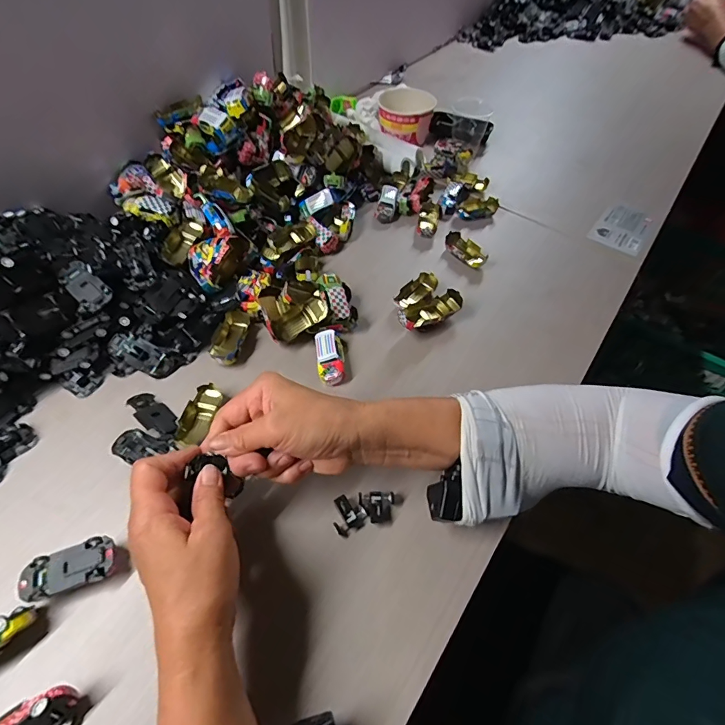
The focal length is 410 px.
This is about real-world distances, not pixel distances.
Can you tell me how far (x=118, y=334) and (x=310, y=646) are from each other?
33.9cm

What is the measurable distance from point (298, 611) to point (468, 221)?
512 mm

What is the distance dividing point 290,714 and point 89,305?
38.4 centimetres

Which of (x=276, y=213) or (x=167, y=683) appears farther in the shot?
(x=276, y=213)

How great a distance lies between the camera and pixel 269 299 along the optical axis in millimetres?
468

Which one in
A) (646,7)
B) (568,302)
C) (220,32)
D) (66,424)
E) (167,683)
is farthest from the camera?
(646,7)

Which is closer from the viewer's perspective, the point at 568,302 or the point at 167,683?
the point at 167,683

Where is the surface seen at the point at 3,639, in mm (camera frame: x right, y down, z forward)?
(-240, 185, 277)

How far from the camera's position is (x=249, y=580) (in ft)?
1.060

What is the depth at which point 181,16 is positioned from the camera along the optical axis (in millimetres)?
554

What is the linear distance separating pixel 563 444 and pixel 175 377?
369mm

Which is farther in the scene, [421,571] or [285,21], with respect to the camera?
[285,21]

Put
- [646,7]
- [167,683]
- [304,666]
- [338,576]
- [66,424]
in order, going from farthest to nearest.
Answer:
[646,7] > [66,424] > [338,576] > [304,666] > [167,683]

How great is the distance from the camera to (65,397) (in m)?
0.410

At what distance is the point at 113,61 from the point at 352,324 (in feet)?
1.564

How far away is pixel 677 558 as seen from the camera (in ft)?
1.371

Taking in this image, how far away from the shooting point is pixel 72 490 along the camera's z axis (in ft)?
1.174

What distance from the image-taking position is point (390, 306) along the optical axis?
19.07 inches

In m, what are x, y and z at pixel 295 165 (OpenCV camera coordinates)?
(-0.086, -0.256, 0.539)

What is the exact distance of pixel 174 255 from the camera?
0.480 m

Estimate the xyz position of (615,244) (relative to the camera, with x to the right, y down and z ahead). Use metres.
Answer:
(0.328, -0.153, 0.538)

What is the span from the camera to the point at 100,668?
28.9cm

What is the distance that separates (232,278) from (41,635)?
35.4 cm
